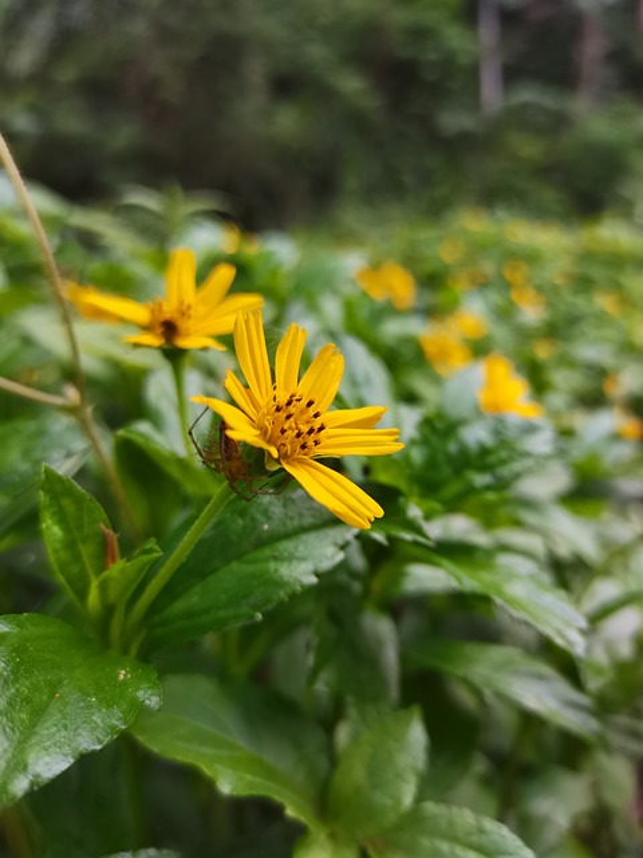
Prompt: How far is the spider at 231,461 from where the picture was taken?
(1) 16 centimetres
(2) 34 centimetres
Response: 1

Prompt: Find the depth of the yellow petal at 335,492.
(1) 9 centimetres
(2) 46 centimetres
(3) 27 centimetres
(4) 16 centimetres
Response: 4

